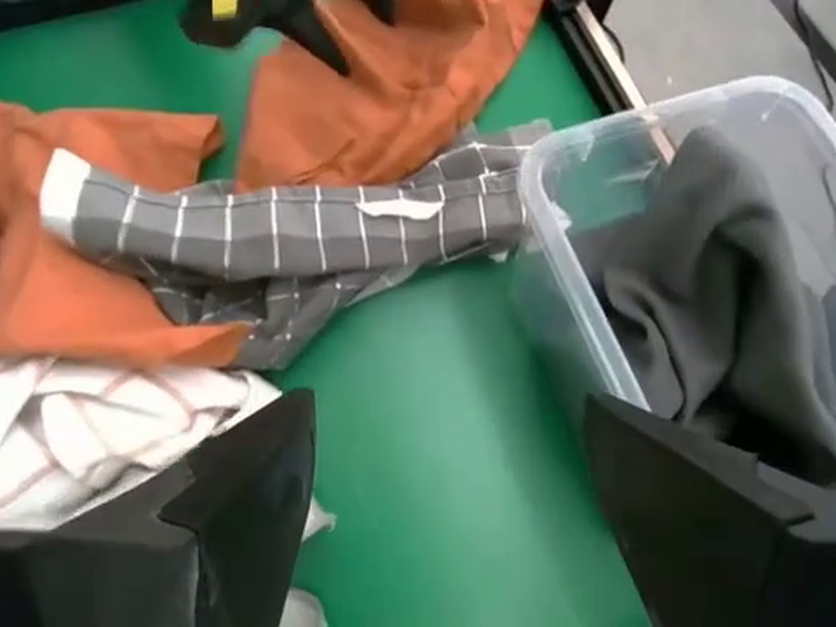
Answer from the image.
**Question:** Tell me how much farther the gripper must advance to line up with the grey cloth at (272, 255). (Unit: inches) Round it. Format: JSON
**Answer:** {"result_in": 10}

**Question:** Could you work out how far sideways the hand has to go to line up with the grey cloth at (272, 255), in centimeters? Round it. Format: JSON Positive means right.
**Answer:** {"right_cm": -9}

